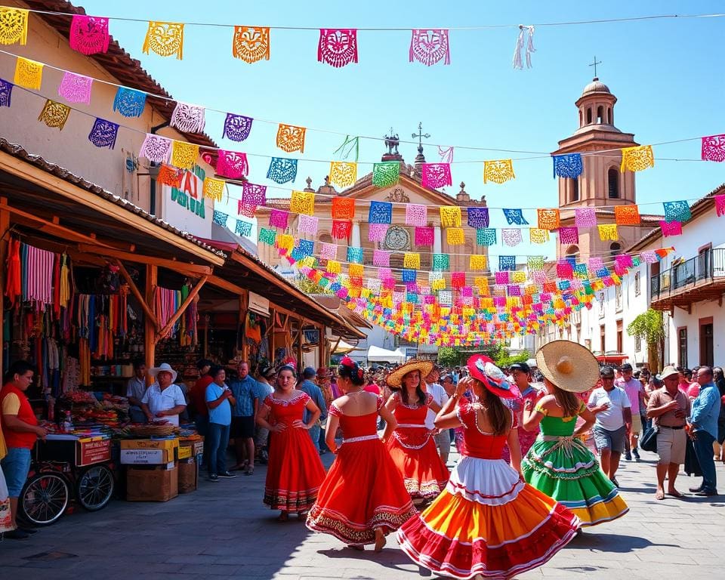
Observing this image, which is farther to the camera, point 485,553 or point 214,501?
point 214,501

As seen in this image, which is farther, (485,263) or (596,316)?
(596,316)

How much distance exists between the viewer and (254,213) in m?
14.7

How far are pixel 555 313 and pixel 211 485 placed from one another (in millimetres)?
25703

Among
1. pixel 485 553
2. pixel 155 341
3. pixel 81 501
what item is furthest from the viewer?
pixel 155 341

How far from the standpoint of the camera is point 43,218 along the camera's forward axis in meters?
8.54

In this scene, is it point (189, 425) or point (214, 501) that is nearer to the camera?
point (214, 501)

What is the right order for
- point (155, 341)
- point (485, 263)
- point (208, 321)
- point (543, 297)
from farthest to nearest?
point (543, 297) > point (485, 263) > point (208, 321) > point (155, 341)

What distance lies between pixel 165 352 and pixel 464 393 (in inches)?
410

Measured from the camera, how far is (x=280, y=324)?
2009 centimetres

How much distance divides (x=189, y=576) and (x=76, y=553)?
52.4 inches

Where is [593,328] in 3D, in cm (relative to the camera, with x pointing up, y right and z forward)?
(-227, 1353, 4828)

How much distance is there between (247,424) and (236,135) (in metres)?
4.46

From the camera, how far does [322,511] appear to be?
22.7ft

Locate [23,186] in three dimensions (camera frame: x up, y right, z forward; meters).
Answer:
(0.88, -2.87, 6.97)

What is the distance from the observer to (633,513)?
9.04 metres

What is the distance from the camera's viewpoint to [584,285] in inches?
1074

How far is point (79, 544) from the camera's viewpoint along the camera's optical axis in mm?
7199

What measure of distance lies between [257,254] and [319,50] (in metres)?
22.3

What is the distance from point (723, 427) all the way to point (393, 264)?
157 ft

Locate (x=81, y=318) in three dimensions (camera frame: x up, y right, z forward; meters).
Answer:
(-0.35, -3.48, 10.21)

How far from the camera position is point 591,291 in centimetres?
2797

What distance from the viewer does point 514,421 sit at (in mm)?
6477
